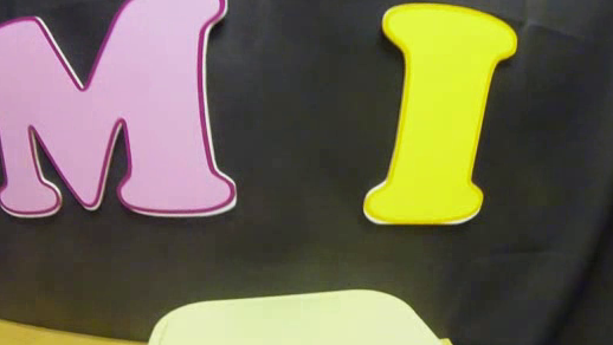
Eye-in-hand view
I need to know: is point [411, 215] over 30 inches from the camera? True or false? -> False.
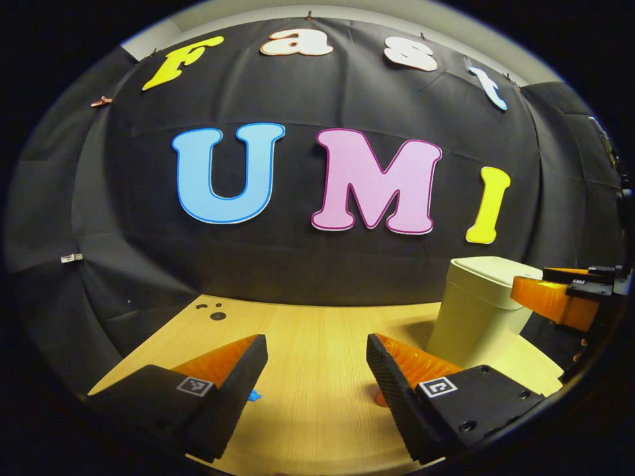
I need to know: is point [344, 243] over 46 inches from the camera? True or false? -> False.
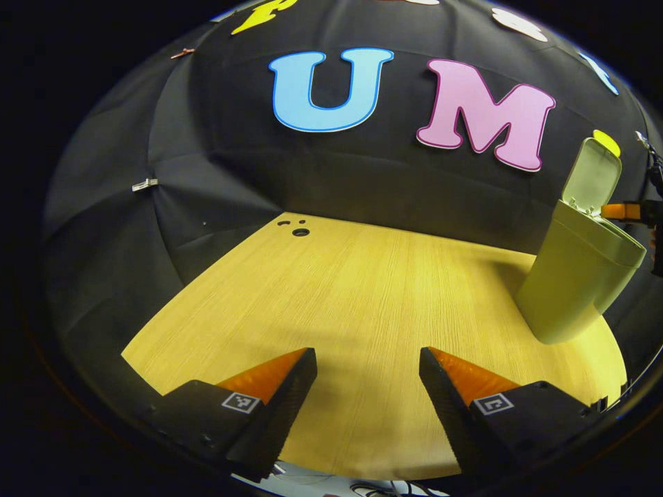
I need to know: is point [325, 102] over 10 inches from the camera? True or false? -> True.
